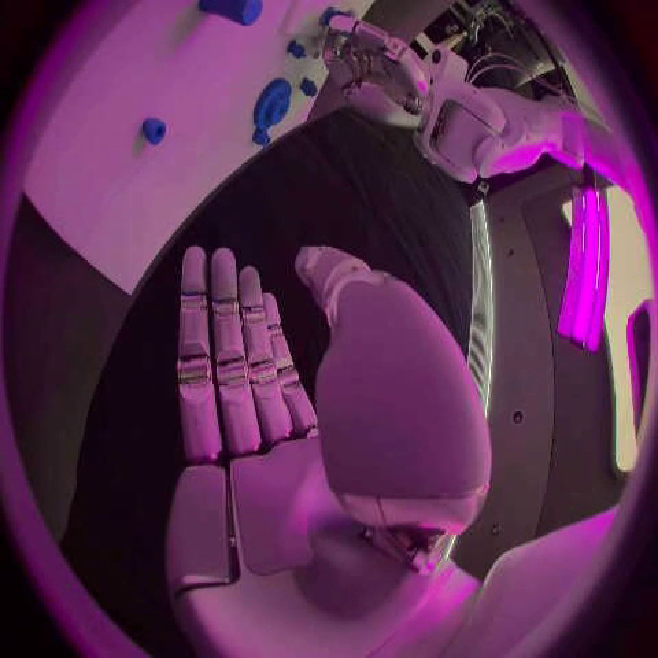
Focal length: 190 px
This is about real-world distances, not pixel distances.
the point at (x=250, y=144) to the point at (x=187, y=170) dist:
0.113 meters.
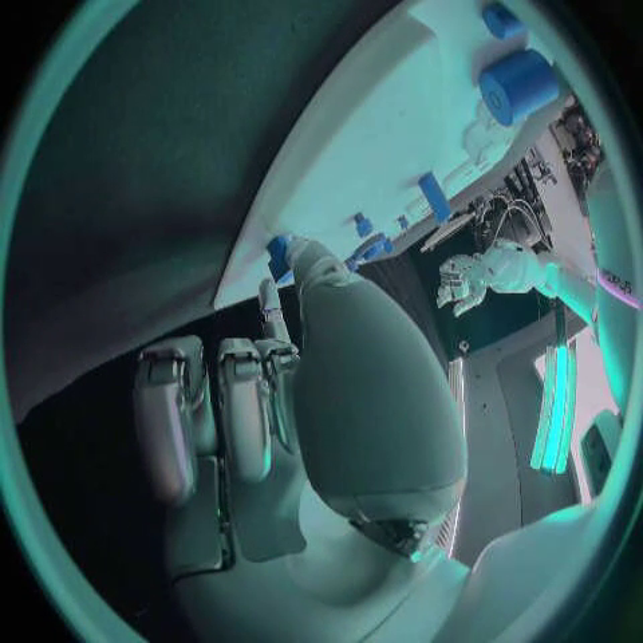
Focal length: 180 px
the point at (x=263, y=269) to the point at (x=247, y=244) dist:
0.050 meters.
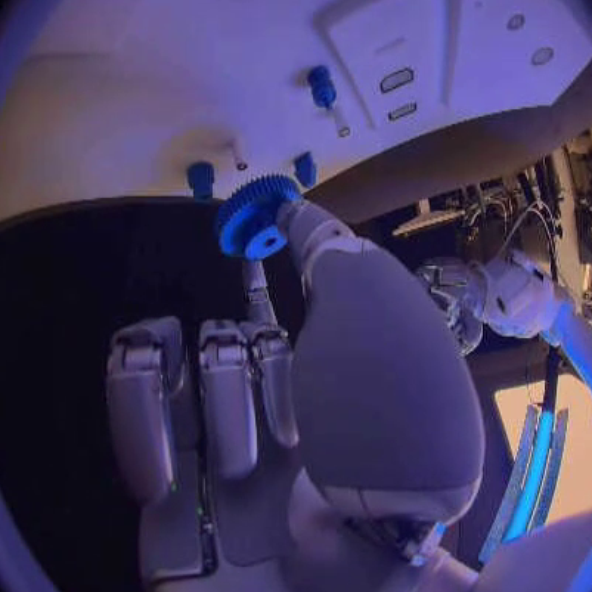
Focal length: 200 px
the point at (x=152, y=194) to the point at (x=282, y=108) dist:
0.122 meters.
